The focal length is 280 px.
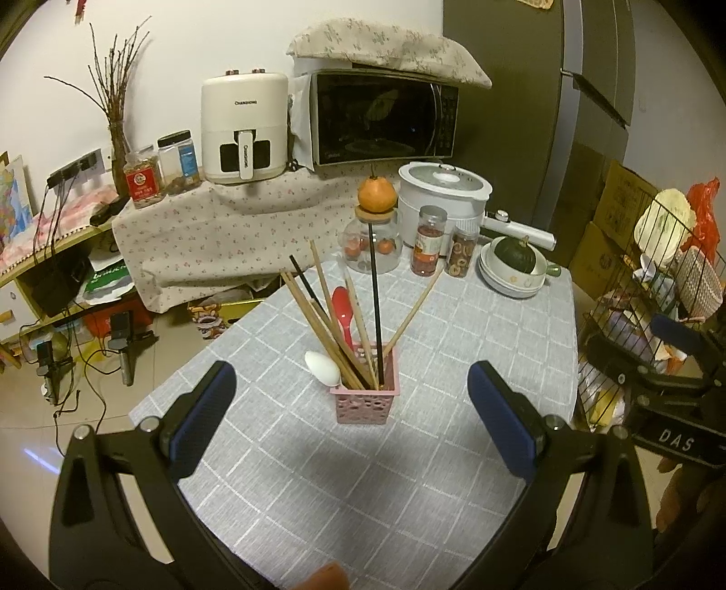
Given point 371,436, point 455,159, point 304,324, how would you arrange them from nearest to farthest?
point 371,436 < point 304,324 < point 455,159

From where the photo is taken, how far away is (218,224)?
65.6cm

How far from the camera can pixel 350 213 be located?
80.7 centimetres

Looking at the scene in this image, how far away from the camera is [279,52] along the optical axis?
632 mm

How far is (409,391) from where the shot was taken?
1.283 feet

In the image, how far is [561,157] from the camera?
0.570 m

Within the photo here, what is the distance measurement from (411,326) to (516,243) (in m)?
0.300

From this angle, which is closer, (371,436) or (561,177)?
(371,436)

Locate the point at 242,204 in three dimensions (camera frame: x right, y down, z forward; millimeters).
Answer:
(-277, -209, 655)

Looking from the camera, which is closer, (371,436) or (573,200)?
(371,436)

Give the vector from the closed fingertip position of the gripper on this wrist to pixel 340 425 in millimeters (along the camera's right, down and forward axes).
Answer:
(-14, 157, 217)

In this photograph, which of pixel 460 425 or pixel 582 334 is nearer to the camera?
pixel 460 425

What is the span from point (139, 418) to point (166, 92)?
88.2cm

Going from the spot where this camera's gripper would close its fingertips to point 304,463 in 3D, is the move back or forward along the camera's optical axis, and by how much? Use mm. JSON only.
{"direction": "forward", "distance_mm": 173}

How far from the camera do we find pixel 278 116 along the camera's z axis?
0.598 m

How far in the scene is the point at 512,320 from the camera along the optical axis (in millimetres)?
496

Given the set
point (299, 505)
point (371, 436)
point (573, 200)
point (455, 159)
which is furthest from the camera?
point (455, 159)

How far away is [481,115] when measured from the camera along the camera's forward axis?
772 millimetres

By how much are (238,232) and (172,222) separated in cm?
18.7

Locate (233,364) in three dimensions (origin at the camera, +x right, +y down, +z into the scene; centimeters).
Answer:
(-19.1, 12.8, 41.5)

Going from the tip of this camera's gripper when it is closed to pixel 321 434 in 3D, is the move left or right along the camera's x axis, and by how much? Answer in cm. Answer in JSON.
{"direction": "left", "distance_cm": 3.9}

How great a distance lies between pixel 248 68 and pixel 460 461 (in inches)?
42.53

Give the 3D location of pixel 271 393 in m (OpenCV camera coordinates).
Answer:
(-0.117, 0.160, 0.381)

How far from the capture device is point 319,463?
305 millimetres

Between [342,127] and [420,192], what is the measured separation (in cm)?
25.3

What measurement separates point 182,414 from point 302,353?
37.5 cm

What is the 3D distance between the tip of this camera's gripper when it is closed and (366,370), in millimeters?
217
